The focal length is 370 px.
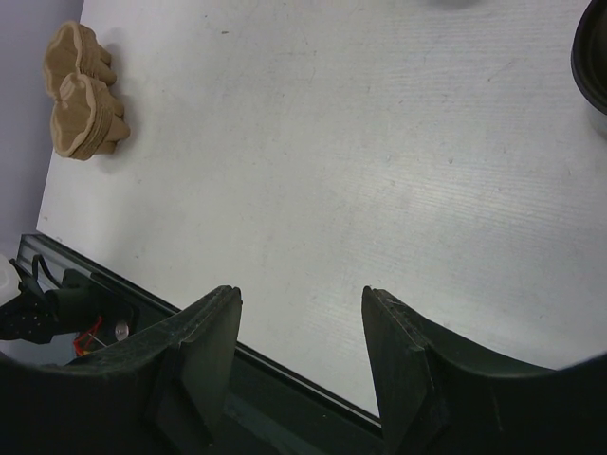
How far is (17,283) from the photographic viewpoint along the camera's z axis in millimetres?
434

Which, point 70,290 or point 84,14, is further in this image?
point 84,14

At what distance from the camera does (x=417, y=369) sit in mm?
77

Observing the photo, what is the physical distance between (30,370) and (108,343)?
554mm

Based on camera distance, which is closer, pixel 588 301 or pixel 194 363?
pixel 194 363

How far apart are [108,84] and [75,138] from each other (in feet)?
0.37

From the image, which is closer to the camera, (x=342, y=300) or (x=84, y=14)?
(x=342, y=300)

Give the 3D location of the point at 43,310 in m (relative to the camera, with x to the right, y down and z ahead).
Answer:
(-0.323, 0.105, 0.462)

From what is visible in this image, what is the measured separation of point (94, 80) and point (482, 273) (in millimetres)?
542

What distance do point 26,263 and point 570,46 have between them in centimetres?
84.9

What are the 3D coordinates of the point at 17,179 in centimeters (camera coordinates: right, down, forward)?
(-52.4, -8.6, 68.1)

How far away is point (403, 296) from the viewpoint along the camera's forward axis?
0.31 m

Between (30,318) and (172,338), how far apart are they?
0.49 m

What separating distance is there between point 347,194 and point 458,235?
0.10 meters

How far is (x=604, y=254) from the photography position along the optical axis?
0.24 meters

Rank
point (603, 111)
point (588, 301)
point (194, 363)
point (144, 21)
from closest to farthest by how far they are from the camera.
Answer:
point (194, 363) → point (603, 111) → point (588, 301) → point (144, 21)

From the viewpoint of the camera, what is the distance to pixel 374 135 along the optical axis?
0.34 meters

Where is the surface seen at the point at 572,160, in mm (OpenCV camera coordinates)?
(188, -46, 256)

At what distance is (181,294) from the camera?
18.21 inches

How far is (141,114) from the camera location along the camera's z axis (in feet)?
1.77

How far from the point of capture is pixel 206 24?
0.48 m

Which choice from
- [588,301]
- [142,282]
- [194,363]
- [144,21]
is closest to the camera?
[194,363]

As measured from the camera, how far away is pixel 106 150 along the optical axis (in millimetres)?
554
